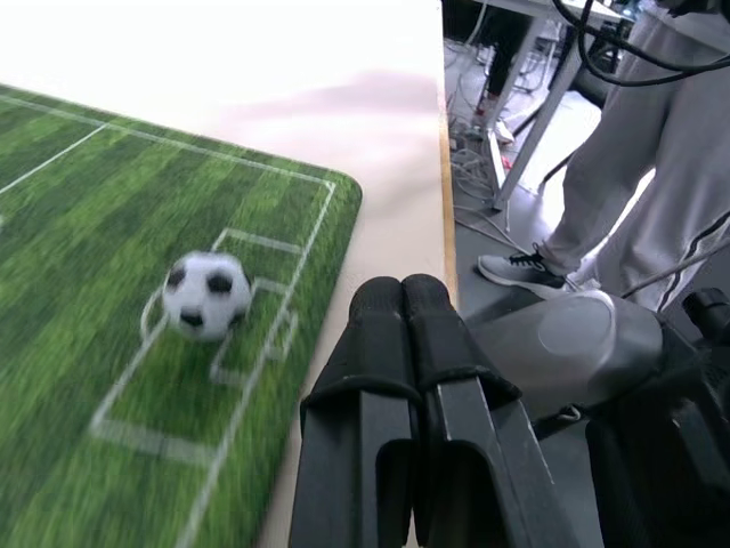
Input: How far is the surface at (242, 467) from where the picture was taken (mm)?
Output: 104
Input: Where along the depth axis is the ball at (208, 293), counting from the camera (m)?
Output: 0.121
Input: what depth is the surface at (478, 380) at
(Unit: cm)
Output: 6.6
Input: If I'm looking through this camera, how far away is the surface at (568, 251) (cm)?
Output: 124.4
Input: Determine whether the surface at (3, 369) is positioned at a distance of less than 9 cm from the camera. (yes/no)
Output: no
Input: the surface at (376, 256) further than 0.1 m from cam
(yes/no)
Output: yes
